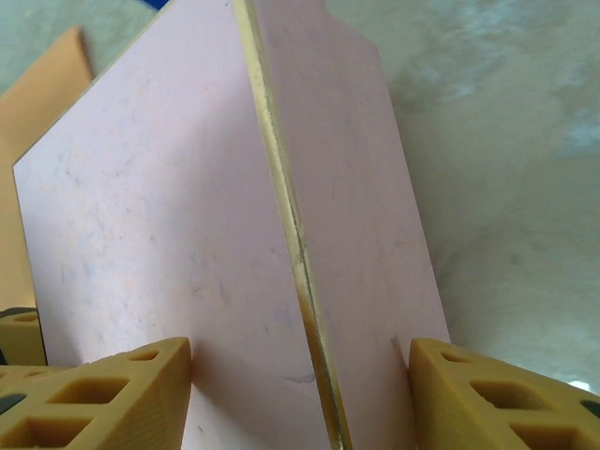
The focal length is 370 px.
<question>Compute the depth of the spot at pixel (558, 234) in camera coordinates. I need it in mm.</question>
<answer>120</answer>
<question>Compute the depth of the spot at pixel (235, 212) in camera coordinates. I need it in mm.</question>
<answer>81</answer>
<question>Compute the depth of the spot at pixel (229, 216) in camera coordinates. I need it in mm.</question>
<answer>82</answer>
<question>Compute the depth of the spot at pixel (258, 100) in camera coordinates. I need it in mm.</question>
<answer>73</answer>
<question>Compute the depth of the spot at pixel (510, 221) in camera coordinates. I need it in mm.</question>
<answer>127</answer>
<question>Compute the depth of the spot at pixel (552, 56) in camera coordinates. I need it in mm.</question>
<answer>115</answer>
